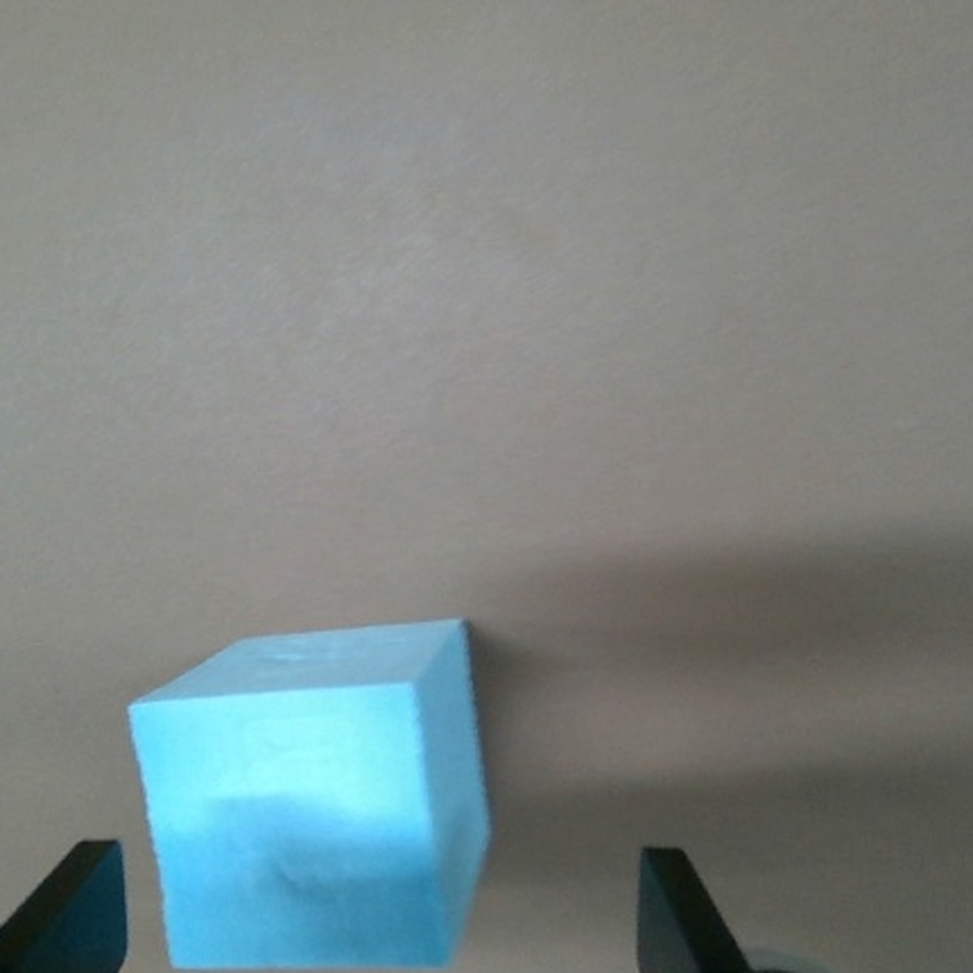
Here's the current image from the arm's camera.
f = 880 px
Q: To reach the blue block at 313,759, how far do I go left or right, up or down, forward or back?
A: Shift 1.4 centimeters to the left, 2.1 centimeters up and 0.1 centimeters back.
